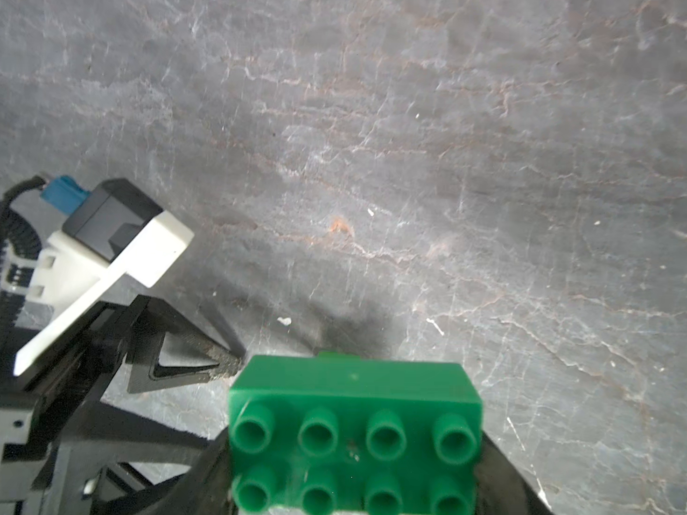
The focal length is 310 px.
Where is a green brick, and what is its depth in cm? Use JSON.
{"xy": [352, 434], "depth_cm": 7.7}
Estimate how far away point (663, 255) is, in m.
0.201
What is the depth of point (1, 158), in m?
0.297
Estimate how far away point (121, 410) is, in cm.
13.8
